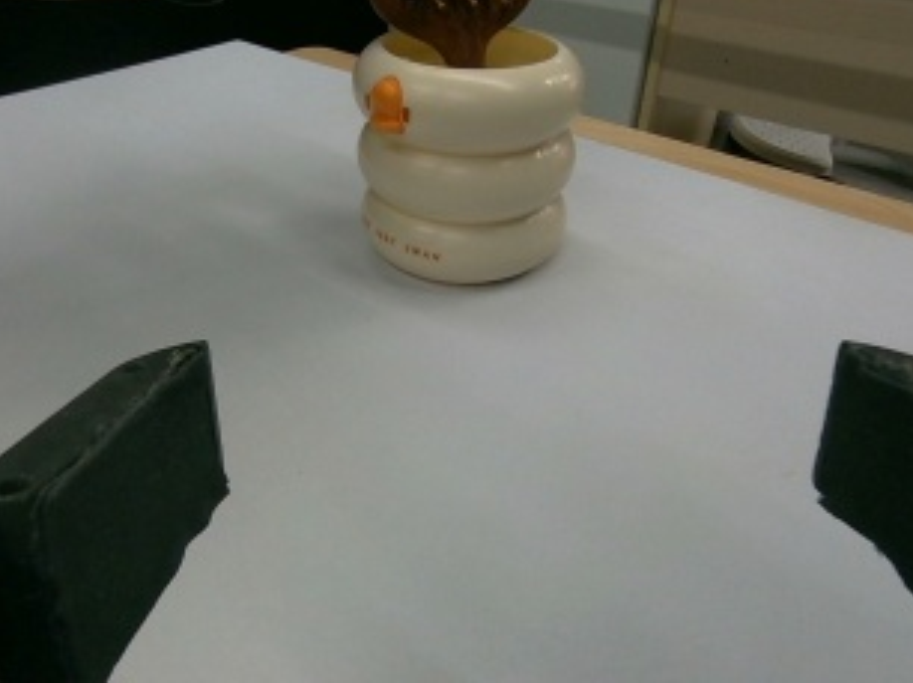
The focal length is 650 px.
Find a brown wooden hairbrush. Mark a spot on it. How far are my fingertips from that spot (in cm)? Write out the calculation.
Where the fingertips would meet: pixel (509, 362), depth ~ 11.2 cm
Brown wooden hairbrush: pixel (449, 4), depth ~ 27.1 cm
Forward = object depth - fingertip depth = 27.1 - 11.2 = 15.9 cm
Right of the fingertips ~ -1.3 cm
Down from the fingertips ~ -14.1 cm
Total distance = sqrt(forward**2 + right**2 + down**2) = sqrt(15.9**2 + (-1.3)**2 + (-14.1)**2) = 21.3 cm
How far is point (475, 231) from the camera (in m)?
0.291
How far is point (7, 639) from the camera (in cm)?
5.7
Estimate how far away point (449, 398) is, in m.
0.250
